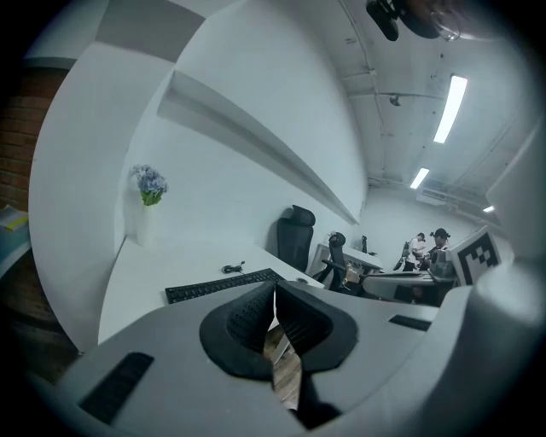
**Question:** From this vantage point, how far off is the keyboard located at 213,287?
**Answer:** That's 0.334 m.

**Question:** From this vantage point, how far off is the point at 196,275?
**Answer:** That's 0.380 m.

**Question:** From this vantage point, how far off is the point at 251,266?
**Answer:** That's 0.581 m.

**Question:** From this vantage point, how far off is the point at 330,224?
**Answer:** That's 2.187 m.

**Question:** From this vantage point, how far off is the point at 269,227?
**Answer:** That's 1.055 m.

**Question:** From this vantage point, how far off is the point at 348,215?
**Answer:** That's 2.818 m.

